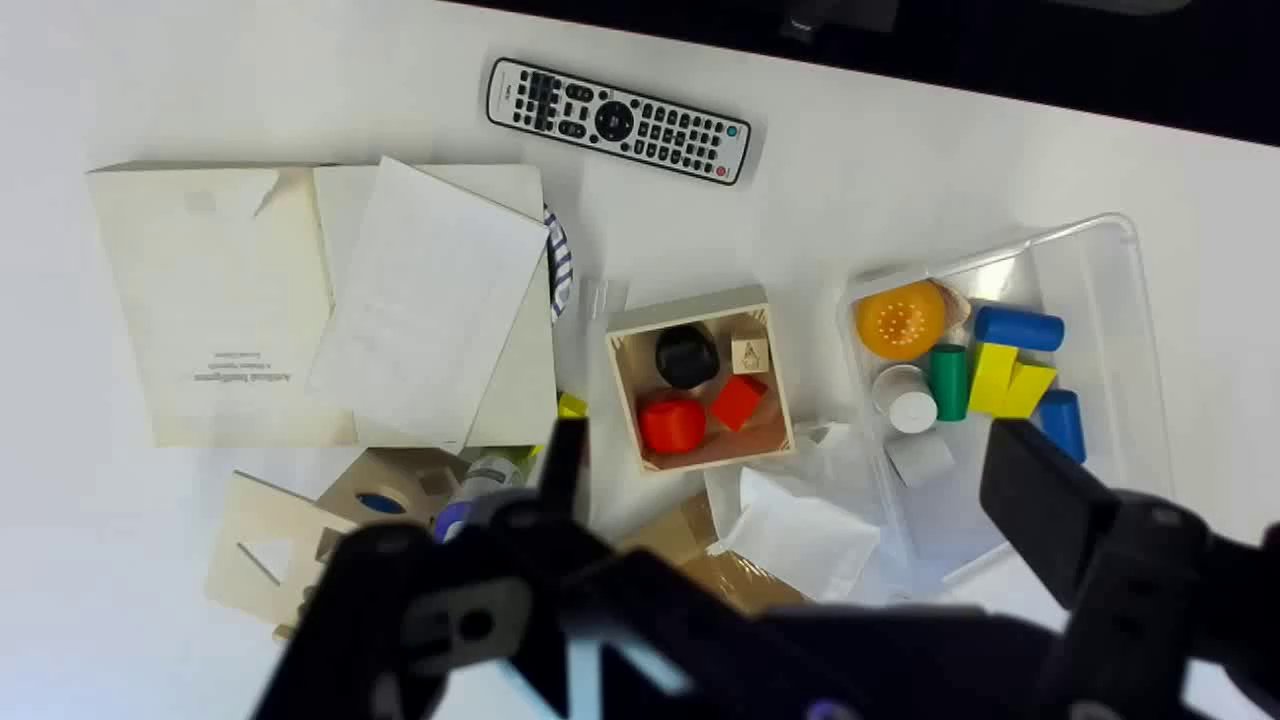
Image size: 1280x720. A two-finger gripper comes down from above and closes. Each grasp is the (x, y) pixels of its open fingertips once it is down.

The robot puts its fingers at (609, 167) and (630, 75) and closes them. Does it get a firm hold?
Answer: Yes

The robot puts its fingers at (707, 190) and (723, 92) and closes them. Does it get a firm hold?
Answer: No

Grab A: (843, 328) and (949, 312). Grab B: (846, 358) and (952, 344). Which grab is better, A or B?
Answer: A

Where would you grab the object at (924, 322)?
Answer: [[894, 362], [903, 258]]

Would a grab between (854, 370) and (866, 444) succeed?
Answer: No

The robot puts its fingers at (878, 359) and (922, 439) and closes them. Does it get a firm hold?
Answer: Yes

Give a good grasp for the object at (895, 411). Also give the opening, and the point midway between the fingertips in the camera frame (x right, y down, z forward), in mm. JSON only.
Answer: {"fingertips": [[872, 419], [931, 373]], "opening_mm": 63, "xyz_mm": [221, 30, 633]}

